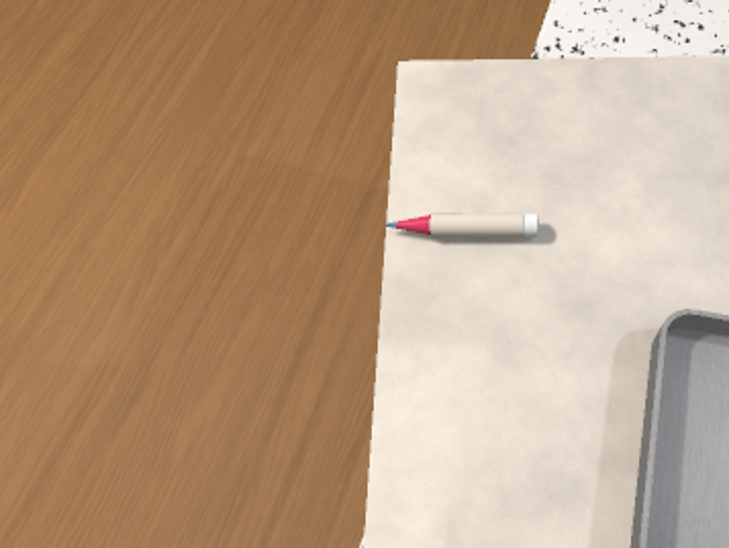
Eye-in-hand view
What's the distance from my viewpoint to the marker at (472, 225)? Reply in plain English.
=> I'd say 37.5 cm.
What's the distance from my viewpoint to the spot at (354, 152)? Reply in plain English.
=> I'd say 125.7 cm.
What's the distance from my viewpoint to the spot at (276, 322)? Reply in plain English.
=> I'd say 111.4 cm.
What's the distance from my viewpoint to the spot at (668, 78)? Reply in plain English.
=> I'd say 41.9 cm.
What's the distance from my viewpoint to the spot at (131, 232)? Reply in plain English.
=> I'd say 125.0 cm.
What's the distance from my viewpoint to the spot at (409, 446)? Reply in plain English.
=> I'd say 33.4 cm.
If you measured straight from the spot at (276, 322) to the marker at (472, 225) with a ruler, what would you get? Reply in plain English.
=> My estimate is 77.5 cm.
